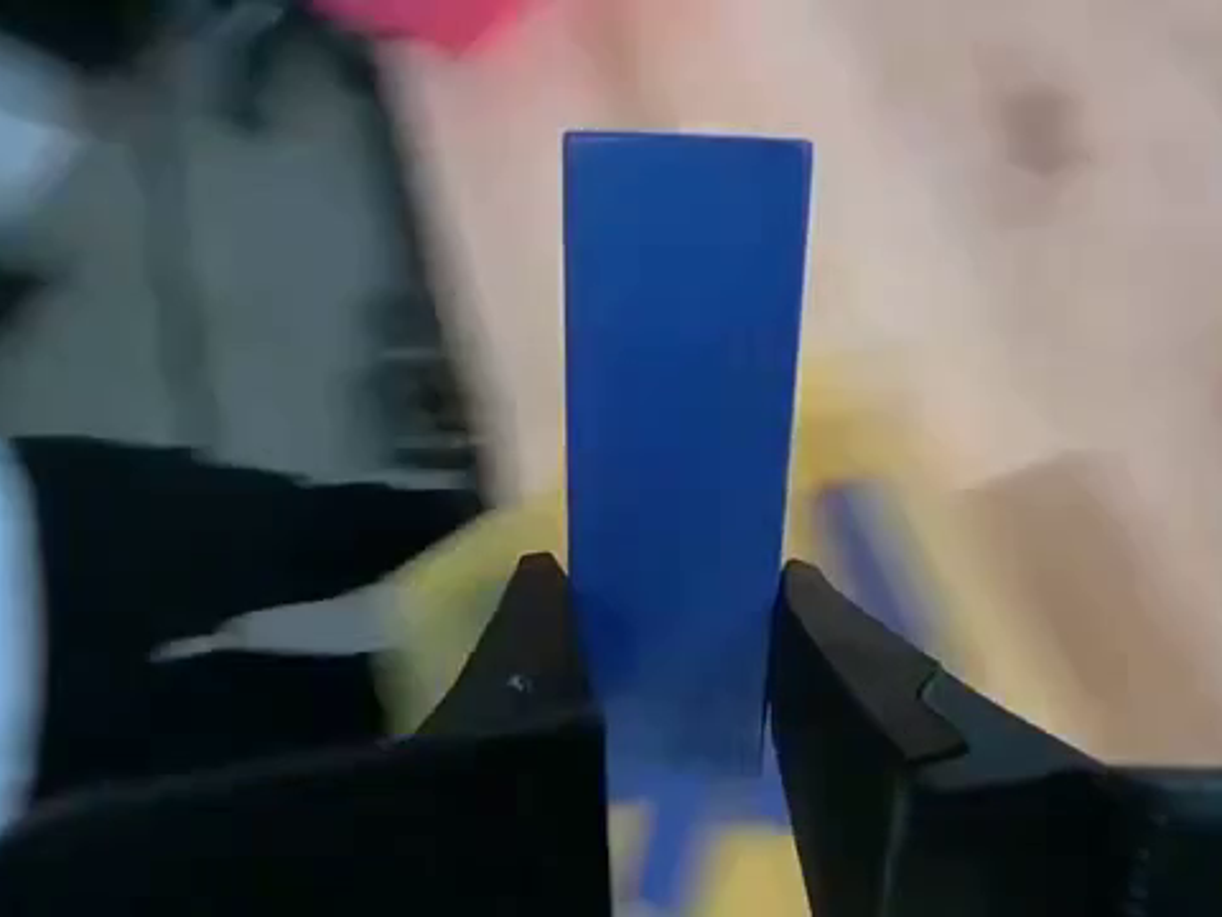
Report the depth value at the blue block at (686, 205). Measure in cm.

Estimated at 7.9 cm.

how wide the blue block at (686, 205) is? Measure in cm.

Close to 2.3 cm.

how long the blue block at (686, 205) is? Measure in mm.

68 mm, roughly.

